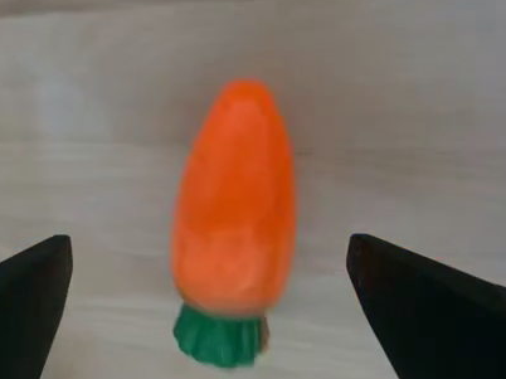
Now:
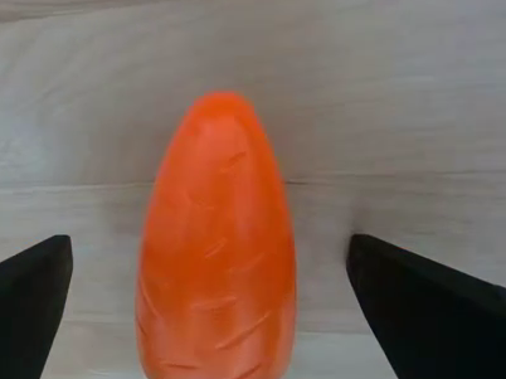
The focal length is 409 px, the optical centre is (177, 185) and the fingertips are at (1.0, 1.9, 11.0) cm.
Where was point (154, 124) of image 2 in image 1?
[191, 99]
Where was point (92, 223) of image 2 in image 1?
[139, 174]
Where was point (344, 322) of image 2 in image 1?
[332, 267]
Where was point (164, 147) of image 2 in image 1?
[198, 119]
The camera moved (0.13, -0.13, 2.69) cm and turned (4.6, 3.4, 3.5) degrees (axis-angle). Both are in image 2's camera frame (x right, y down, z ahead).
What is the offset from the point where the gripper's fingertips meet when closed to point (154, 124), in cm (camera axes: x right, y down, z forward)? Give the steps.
In image 1: (191, 99)
Lens distortion: small
Without the rotation = (191, 99) rotated by (-4.6, -3.4, -3.5) degrees = (162, 133)
Parallax in y = 133 - 124 = 9 px, too small to triangulate
Depth by eye ≈ 9.8 cm
Right of the camera = (x - centre x) · depth / focal length = (154 - 177) · 9.8 / 409 = -0.6 cm
Down from the camera = (y - centre y) · depth / focal length = (124 - 185) · 9.8 / 409 = -1.5 cm
Offset = (right, down, depth) - fingertips = (-0.6, -1.5, 9.8) - (1.0, 1.9, 11.0) = (-1.6, -3.4, -1.2) cm
Would closing now pinch that exact spot? no
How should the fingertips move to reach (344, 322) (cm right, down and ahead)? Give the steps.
In image 1: (332, 267)
Lens distortion: small
Without the rotation = (332, 267) rotated by (-4.6, -3.4, -3.5) degrees = (313, 291)
Parallax in x = 313 - 344 = -31 px
Pixels from centre = 313 - 177 = 136 px
Depth = (focal length · move right - pixels from centre · move ahead) / parallax = (409 · 0.13 - 136 · 2.69) / (-31) = (53.17 - 365.84) / (-31) = -312.67 / (-31) = 10.1 cm
Right of the camera = (x - centre x) · depth / focal length = (344 - 177) · 10.1 / 409 = 4.1 cm
Down from the camera = (y - centre y) · depth / focal length = (322 - 185) · 10.1 / 409 = 3.4 cm
Offset = (right, down, depth) - fingertips = (4.1, 3.4, 10.1) - (1.0, 1.9, 11.0) = (3.1, 1.5, -0.9) cm
Would closing now pinch that exact spot? maybe
